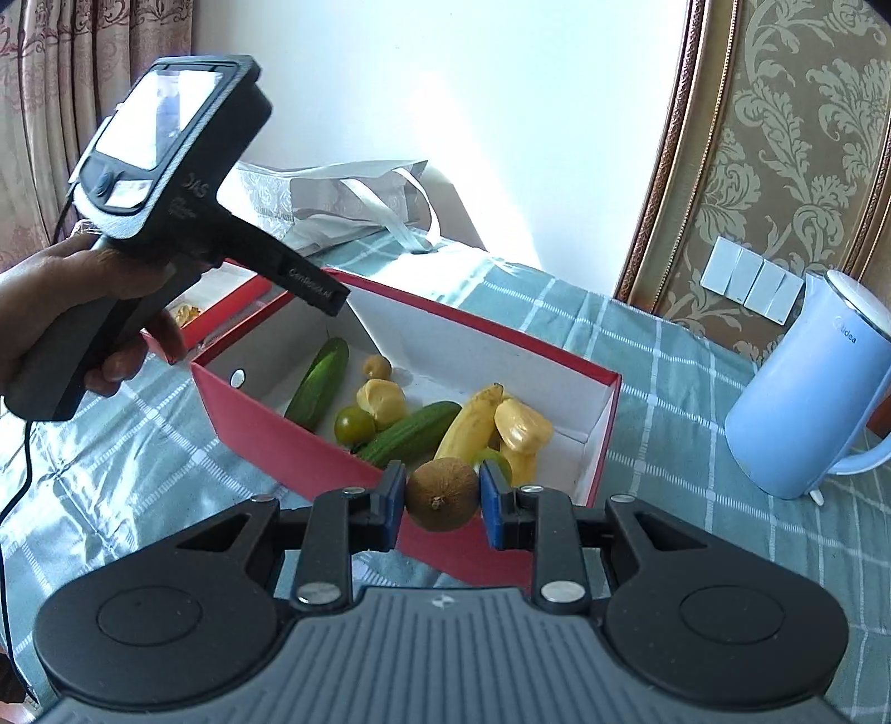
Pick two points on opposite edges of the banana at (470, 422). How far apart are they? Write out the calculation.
Real size ≈ 3.2 cm
Opposite edges: (457, 416), (492, 434)
Size in pixels = √((492 − 457)² + (434 − 416)²) = 39 px
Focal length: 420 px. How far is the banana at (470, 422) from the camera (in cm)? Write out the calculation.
Distance = focal length × real size / size in pixels = 420 × 3.2 / 39 = 34.5 cm
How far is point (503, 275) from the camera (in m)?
0.606
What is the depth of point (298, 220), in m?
0.554
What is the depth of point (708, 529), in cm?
31.5
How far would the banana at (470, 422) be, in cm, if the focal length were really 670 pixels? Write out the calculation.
Distance = focal length × real size / size in pixels = 670 × 3.2 / 39 = 55.0 cm
